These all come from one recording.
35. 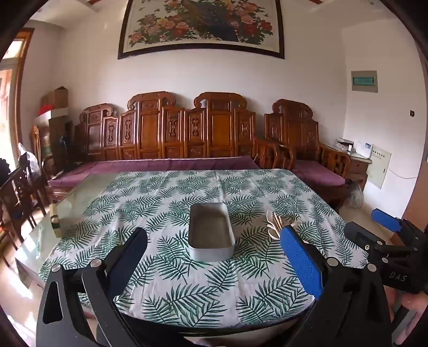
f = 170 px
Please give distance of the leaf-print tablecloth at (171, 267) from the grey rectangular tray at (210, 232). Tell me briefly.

I'd say 174 mm.

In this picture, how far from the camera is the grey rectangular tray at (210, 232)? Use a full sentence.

The camera is 503 mm from the grey rectangular tray at (210, 232).

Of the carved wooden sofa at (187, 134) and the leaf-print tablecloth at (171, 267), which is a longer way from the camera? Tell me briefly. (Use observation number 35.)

The carved wooden sofa sits farther back.

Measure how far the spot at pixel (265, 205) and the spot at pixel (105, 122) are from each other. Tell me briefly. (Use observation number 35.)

About 1758 mm apart.

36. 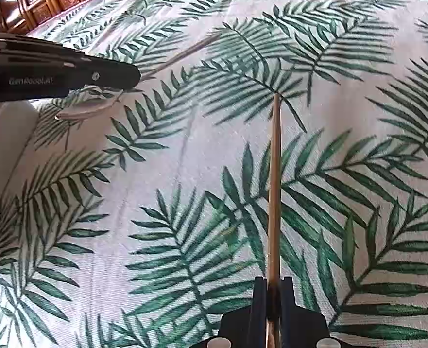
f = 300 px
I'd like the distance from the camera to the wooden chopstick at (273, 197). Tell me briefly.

Depth: 146 mm.

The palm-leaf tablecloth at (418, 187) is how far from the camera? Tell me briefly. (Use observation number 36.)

I'd say 134 mm.

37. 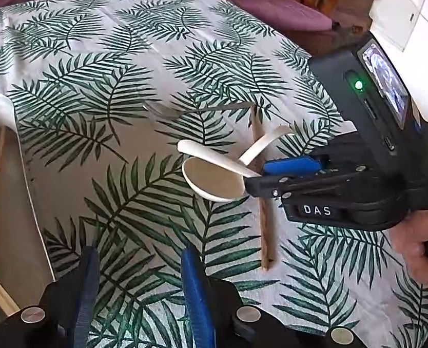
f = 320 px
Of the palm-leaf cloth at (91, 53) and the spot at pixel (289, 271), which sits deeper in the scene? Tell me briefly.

I think the palm-leaf cloth at (91, 53).

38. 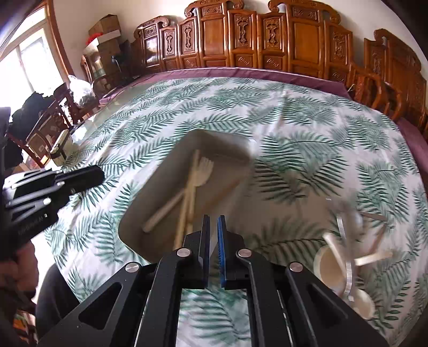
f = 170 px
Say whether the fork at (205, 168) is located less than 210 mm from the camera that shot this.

no

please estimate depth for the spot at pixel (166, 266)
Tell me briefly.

That's 69 mm.

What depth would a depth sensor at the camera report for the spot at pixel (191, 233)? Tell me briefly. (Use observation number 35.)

The camera is 481 mm from the spot at pixel (191, 233).

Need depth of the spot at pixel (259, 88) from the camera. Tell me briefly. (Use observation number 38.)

Roughly 468 mm from the viewpoint.

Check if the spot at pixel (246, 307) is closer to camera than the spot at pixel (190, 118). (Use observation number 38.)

yes

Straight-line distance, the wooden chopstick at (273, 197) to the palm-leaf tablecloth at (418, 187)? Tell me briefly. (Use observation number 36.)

Best guess: 81 mm.

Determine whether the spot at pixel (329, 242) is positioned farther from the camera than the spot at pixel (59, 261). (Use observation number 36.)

no

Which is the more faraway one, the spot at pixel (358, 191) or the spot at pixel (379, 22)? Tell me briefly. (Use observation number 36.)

The spot at pixel (379, 22) is more distant.

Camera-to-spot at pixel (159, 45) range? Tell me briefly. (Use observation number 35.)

Close to 1187 mm.

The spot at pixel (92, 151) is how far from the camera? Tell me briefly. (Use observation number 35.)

Estimated at 1476 mm.

